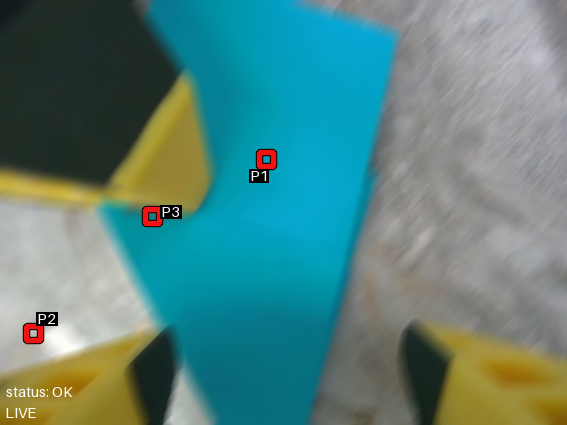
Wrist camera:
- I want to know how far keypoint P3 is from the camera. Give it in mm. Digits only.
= 121
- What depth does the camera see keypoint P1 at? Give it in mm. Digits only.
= 131
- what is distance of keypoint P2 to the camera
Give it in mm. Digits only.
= 140
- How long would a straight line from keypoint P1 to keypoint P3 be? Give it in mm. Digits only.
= 46
